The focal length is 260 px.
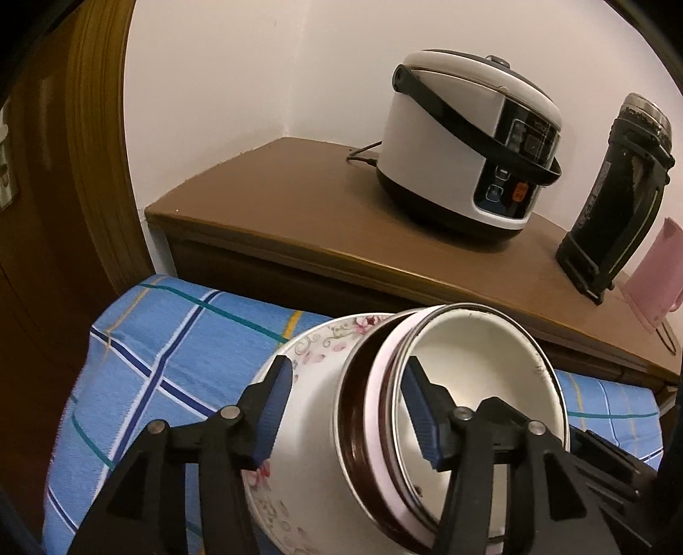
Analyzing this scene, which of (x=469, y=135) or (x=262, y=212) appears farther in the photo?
(x=262, y=212)

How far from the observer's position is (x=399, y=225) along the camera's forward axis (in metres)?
0.269

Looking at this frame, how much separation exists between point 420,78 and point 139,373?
34.5cm

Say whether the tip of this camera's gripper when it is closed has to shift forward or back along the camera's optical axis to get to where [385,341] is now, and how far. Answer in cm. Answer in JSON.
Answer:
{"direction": "back", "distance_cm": 2.7}

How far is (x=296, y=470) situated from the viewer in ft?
0.373

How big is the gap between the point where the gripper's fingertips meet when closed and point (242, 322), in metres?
0.107

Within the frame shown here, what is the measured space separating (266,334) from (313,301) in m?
0.069

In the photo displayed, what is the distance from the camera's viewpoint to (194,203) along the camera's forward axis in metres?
0.241

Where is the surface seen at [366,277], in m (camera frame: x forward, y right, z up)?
(0.220, 0.018, 0.014)

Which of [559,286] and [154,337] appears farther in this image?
[559,286]

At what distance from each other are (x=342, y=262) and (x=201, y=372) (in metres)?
0.140

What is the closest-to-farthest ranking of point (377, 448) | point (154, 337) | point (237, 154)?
point (377, 448), point (154, 337), point (237, 154)

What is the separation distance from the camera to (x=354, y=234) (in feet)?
0.783

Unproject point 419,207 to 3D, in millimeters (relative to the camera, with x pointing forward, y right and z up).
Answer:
(255, 78, 90)

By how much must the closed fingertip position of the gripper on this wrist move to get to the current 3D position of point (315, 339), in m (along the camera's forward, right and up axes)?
(0.033, -0.018, 0.006)

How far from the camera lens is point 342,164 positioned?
0.396 m

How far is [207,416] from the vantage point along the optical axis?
14.1cm

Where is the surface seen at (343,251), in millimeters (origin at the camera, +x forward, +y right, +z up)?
(217, 0, 35)

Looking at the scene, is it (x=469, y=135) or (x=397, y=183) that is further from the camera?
(x=397, y=183)

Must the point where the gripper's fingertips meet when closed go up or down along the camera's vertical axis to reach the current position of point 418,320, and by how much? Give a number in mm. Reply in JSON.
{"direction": "up", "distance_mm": 23}

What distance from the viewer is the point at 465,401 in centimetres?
13.6

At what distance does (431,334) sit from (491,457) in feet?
0.229

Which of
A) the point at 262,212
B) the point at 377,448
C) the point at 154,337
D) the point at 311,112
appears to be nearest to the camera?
the point at 377,448

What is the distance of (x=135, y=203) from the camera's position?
0.646 feet

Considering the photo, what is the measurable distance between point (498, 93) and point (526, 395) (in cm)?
23.2

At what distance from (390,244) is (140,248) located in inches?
10.68

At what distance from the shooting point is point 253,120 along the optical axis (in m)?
0.366
